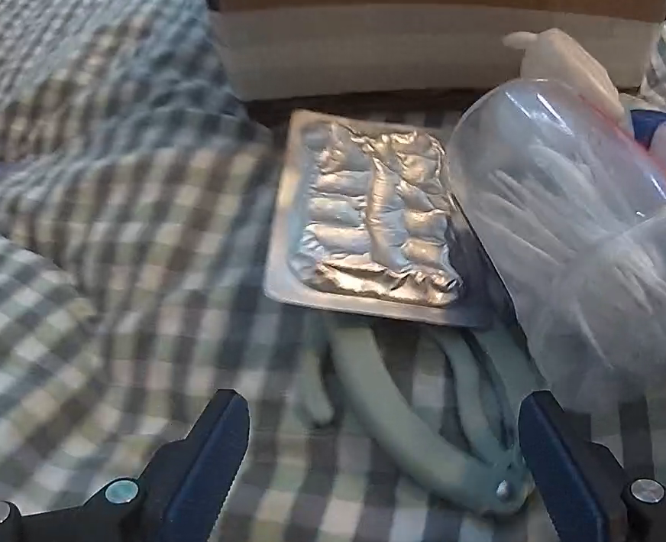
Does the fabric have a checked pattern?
Yes, it does
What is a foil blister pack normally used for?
It is normally used to hold and protect small items such as tablets or pieces of gum.
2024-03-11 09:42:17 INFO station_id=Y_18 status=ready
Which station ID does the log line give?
Y_18
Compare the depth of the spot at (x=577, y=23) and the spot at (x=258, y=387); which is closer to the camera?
The spot at (x=258, y=387)
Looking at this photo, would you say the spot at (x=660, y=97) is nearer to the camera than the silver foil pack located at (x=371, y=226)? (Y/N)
N
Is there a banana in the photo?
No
